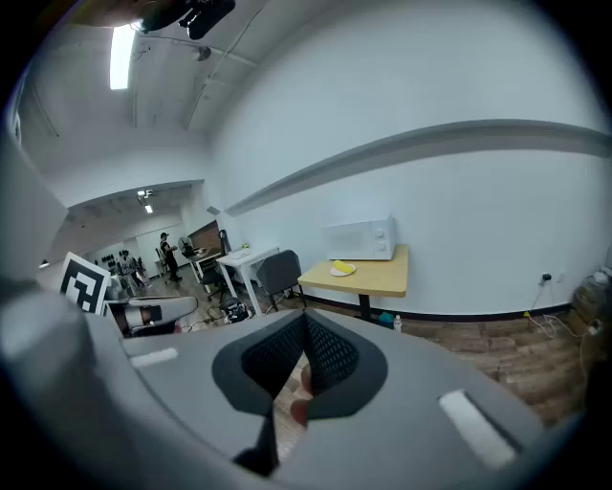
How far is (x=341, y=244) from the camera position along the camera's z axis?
95.8 cm

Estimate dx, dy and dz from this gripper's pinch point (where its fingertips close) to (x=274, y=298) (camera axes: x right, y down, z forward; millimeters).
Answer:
(-447, 814, 1940)

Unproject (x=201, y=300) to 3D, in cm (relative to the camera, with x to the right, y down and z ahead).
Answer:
(-198.2, 114.3, 228.7)

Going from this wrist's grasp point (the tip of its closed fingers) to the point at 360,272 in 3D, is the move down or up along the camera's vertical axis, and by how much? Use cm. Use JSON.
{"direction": "down", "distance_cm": 12.7}

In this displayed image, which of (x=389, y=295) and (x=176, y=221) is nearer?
(x=389, y=295)

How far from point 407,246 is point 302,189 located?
1.08 metres

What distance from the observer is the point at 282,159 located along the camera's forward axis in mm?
1278

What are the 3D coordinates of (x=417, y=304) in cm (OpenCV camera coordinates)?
(97.1, 56.0, 100.3)

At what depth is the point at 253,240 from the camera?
2233mm

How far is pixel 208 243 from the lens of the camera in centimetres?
359.2

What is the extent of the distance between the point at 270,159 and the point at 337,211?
2.893 feet

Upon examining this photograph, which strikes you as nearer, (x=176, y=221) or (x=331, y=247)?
(x=331, y=247)

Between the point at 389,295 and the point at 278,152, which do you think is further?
the point at 278,152

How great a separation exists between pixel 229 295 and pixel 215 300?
0.895 ft

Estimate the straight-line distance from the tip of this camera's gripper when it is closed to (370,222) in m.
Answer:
0.81

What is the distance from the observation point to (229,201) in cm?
210.6

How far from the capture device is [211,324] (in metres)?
1.57

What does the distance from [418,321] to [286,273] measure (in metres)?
1.34

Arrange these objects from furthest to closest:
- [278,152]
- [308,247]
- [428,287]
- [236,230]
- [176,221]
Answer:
[176,221], [236,230], [308,247], [278,152], [428,287]

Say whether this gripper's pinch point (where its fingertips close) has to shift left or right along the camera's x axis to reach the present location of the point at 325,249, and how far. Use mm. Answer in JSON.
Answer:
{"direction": "right", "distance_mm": 156}

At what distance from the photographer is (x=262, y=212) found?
1.92 m

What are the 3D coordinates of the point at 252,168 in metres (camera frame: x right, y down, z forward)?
(-0.628, -0.855, 1.574)

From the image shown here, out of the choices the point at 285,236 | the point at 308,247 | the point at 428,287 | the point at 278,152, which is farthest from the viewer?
the point at 285,236

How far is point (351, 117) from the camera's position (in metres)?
0.81

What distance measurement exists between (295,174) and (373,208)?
0.78 metres

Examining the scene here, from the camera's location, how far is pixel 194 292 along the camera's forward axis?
8.748 feet

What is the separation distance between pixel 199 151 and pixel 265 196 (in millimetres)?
1769
